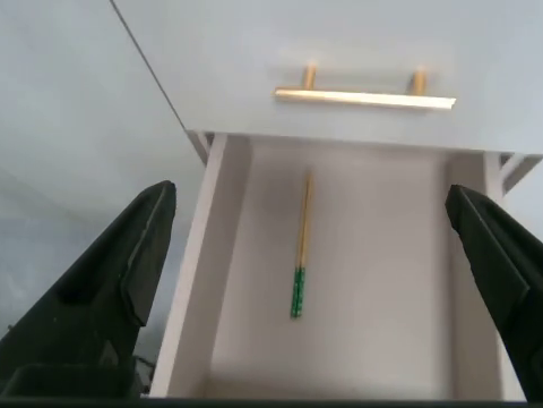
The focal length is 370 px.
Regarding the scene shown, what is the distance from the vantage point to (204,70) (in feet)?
1.078

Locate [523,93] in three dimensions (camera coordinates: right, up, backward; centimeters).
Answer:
(21.1, 9.2, -29.6)

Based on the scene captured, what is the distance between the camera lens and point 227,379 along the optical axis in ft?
1.713

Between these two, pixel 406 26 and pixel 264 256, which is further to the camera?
pixel 264 256

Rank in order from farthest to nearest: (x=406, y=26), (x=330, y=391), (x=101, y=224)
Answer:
(x=101, y=224), (x=330, y=391), (x=406, y=26)

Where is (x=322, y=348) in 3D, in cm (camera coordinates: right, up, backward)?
(7.5, -20.7, -52.4)

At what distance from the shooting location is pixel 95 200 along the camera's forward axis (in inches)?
26.44

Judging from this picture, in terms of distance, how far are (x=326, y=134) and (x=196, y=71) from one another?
0.147m

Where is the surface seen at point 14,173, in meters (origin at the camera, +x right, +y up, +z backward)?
(-0.409, 0.048, -0.601)

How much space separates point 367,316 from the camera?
0.528 metres

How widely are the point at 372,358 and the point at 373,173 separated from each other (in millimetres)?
285

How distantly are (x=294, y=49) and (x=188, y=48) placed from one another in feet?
0.290

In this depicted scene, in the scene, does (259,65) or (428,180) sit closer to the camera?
(259,65)

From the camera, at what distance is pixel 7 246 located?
104.5 cm

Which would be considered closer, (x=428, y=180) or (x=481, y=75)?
(x=481, y=75)

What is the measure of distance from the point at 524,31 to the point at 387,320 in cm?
40.0

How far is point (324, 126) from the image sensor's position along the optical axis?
38.1cm

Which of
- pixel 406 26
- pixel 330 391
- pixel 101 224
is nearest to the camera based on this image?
pixel 406 26

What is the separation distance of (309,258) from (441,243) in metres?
0.203

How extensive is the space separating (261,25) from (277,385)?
45.6 cm

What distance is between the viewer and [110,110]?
15.81 inches

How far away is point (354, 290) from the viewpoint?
21.47 inches

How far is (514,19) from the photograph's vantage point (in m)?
0.236
